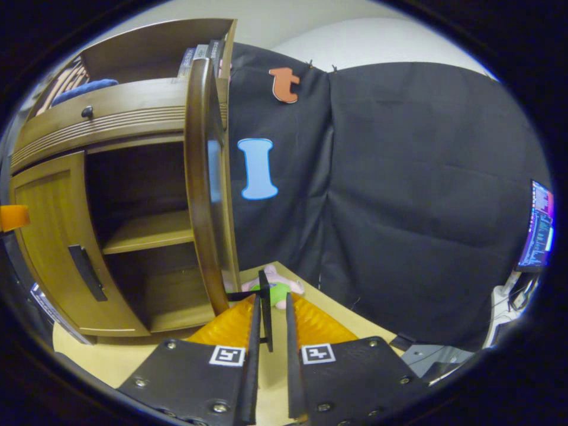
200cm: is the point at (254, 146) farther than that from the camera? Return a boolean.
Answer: False
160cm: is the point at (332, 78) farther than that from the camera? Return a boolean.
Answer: False
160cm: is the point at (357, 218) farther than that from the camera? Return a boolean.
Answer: False
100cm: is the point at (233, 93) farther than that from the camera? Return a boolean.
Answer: False
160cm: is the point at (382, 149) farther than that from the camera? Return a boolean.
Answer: False
